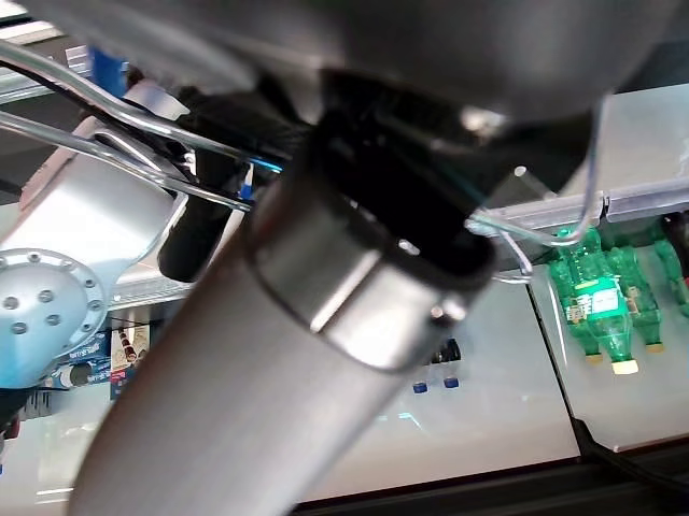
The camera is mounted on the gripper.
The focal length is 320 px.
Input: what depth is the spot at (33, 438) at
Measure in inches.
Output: 28.6 in
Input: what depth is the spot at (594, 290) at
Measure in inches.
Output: 19.0 in
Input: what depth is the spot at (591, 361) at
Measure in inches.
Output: 27.1 in
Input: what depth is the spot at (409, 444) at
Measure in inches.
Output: 26.3 in
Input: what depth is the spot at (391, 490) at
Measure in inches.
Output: 25.1 in
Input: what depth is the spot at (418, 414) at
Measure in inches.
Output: 26.9 in
